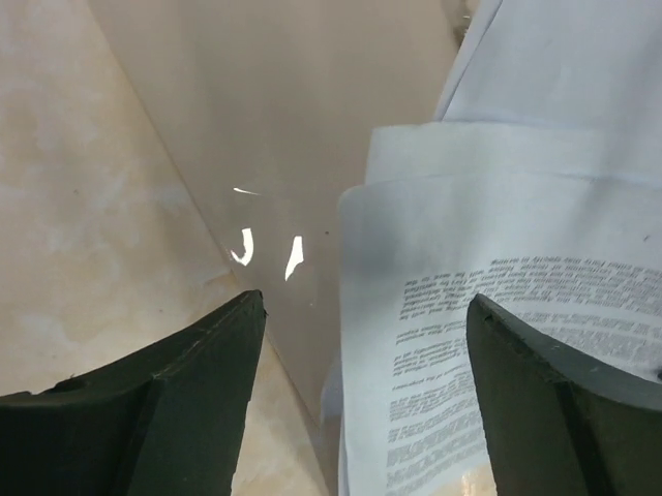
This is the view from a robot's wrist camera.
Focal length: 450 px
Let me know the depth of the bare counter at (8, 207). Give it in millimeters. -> Along the camera's viewing axis, the bare counter at (8, 207) is 214 millimeters out.
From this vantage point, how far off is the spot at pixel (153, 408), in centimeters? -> Relative to the camera, the spot at pixel (153, 408) sits at a depth of 7.5 centimeters.
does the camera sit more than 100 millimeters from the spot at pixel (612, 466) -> Nope
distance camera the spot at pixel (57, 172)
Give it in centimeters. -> Relative to the camera, the spot at pixel (57, 172) sits at a depth of 22.4 centimeters.
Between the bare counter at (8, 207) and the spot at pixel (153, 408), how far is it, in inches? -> Measured in 3D, the distance from the spot at pixel (153, 408) to the bare counter at (8, 207) is 7.4 inches.
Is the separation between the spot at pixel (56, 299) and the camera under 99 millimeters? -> Nope
